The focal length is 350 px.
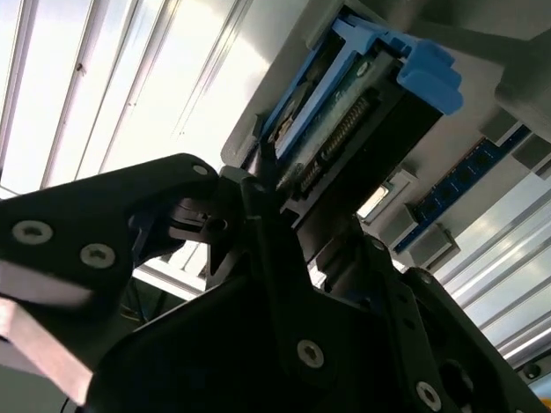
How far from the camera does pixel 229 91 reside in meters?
0.249

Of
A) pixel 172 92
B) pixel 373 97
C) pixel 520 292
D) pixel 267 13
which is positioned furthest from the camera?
pixel 520 292

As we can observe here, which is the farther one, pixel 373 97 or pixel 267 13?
pixel 267 13

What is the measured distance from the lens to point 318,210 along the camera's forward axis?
0.113m

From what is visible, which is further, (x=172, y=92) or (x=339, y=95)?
(x=172, y=92)

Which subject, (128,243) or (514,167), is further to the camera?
(514,167)

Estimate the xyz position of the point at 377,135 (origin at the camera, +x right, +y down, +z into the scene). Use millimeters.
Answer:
(29, -20, 98)

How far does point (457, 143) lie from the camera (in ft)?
0.831

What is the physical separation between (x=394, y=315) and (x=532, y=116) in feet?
0.260

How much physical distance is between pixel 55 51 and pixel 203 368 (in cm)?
26.6

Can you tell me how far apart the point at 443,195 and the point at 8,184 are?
361 millimetres

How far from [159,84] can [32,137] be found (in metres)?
0.119

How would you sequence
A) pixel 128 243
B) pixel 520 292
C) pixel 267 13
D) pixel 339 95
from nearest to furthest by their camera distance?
1. pixel 128 243
2. pixel 339 95
3. pixel 267 13
4. pixel 520 292

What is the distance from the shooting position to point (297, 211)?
11.5 centimetres

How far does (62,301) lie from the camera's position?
2.43 inches

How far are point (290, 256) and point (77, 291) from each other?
0.153 ft

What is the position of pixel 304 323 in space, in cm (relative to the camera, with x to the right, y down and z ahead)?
(0.6, 2.4, 7.0)

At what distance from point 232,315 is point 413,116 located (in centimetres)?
6.9

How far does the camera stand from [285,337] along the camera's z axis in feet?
0.214

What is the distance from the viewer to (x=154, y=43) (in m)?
0.234

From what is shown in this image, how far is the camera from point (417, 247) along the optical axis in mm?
301

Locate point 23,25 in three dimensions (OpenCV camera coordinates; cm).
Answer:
(-17.1, -12.2, 23.2)

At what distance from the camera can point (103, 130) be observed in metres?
0.270
